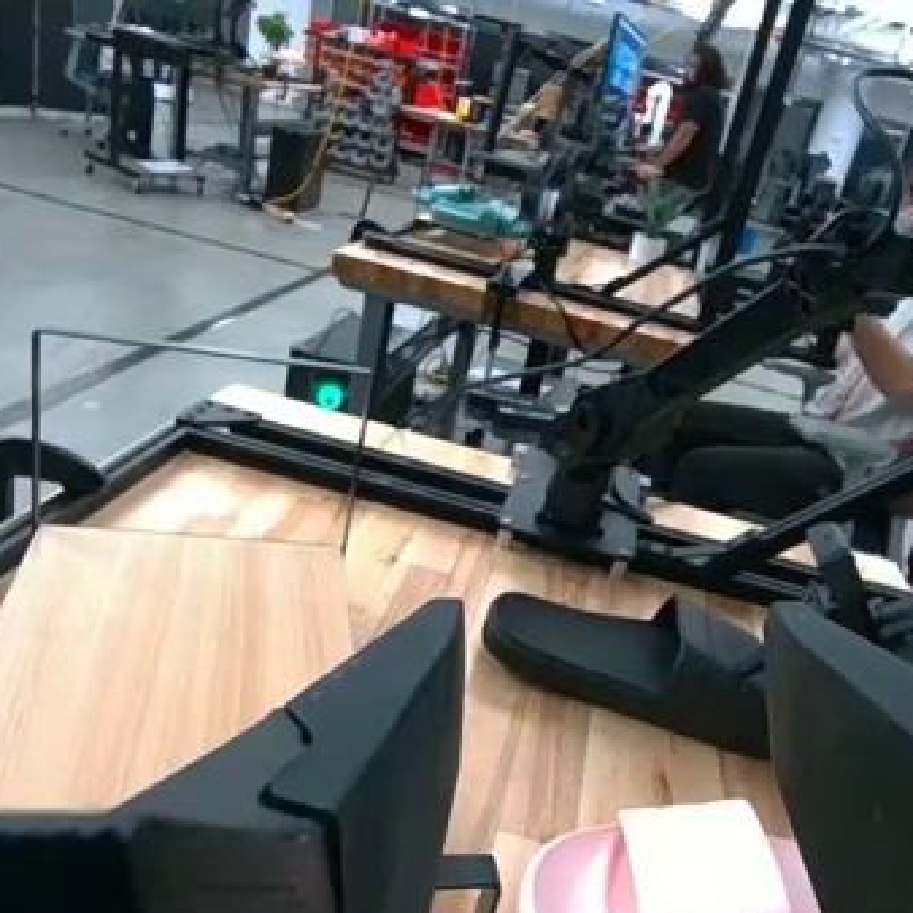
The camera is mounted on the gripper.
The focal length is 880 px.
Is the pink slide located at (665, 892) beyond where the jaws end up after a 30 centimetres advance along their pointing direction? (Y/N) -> N
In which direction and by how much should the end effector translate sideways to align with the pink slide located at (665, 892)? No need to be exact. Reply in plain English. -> The lateral offset of the pink slide located at (665, 892) from the gripper fingertips is 4 centimetres to the right.
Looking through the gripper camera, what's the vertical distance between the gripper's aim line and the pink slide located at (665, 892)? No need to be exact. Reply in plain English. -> In the end effector frame, the vertical misalignment between the approach axis and the pink slide located at (665, 892) is 27 centimetres down.
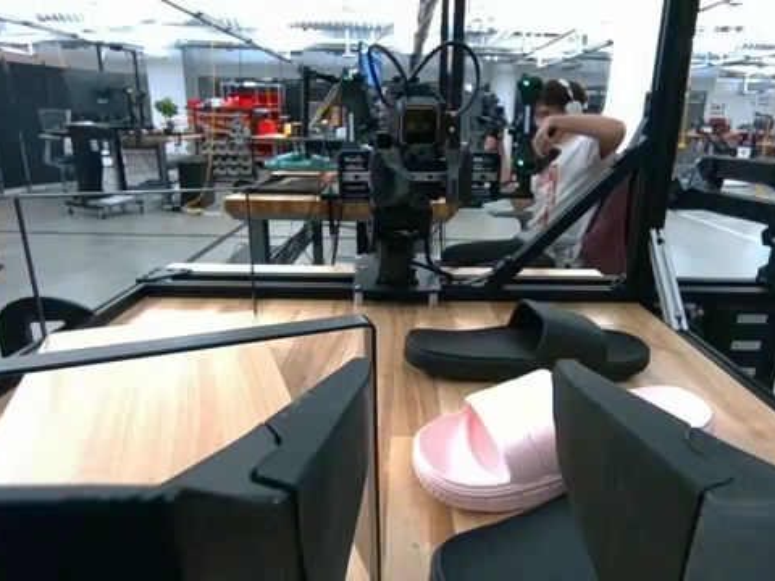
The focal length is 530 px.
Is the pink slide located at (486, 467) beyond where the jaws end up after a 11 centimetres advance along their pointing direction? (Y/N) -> Y
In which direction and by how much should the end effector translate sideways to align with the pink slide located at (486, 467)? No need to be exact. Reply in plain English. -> The lateral offset of the pink slide located at (486, 467) from the gripper fingertips is 3 centimetres to the right.
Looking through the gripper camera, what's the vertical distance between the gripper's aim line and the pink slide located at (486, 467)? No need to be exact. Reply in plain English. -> In the end effector frame, the vertical misalignment between the approach axis and the pink slide located at (486, 467) is 19 centimetres down.
